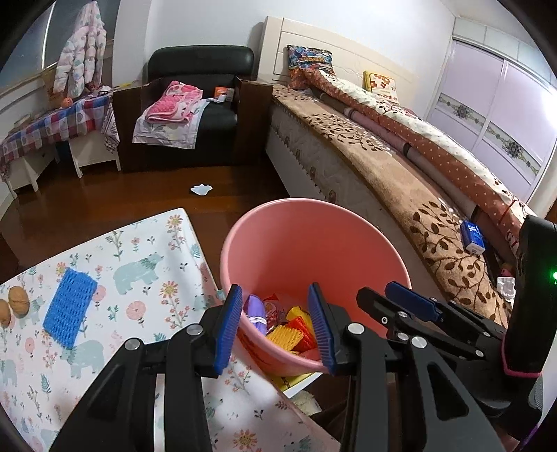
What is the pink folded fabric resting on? It is resting on the black chair, on top of a lighter cloth.
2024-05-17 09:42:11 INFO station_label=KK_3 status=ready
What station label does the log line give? KK_3
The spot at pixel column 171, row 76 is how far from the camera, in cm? 107.5 cm.
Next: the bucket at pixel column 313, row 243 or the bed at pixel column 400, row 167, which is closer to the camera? The bucket.
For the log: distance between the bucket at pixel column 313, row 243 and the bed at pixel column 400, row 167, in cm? 43.2 cm.
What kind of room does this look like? It looks like a bedroom, with a bed along one side and a black chair at the back.
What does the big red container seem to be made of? It seems to be made of smooth plastic.
